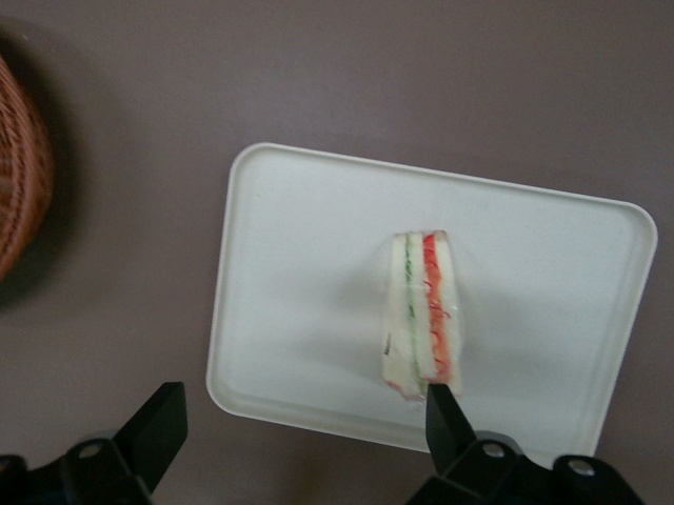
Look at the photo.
Operator: Can you estimate how wide the sandwich at (421, 317) actually is, in cm? Roughly is fine. Answer in JSON.
Robot: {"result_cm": 6}
Operator: The tray at (296, 274) or the sandwich at (421, 317), farther from camera? Answer in JSON.
Robot: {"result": "tray"}
Operator: distance camera the basket at (21, 169)
In cm, please. Roughly is fine. Answer in JSON.
Robot: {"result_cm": 33}
